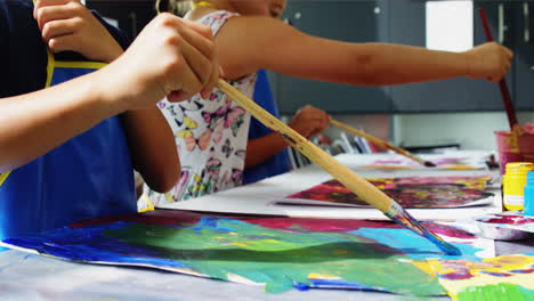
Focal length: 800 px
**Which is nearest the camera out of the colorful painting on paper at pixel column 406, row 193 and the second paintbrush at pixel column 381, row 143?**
colorful painting on paper

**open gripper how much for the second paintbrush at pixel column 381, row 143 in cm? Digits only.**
1.2

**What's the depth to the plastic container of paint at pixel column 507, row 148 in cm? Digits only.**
108.3

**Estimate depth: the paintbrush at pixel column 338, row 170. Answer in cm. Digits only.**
71.3

